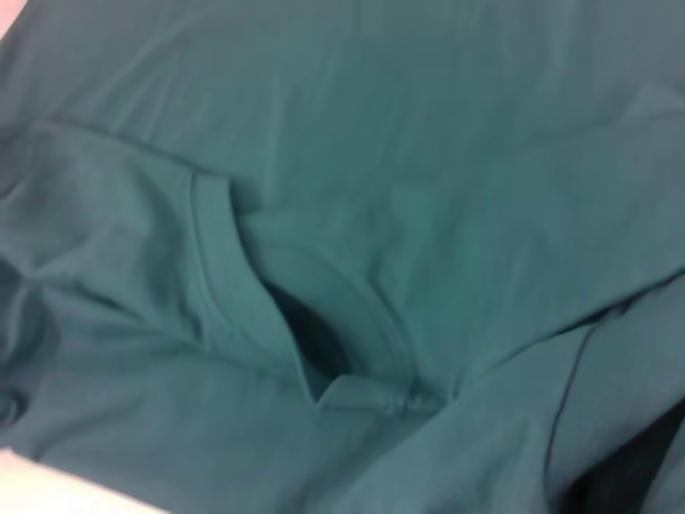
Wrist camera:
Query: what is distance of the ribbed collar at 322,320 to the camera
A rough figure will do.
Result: 0.30 m
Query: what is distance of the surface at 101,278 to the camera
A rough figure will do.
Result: 0.37 m
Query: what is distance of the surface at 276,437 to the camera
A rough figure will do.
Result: 0.30 m
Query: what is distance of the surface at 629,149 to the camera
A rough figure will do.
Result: 0.27 m
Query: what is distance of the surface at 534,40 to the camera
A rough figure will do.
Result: 0.31 m
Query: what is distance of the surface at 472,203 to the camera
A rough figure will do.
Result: 0.29 m
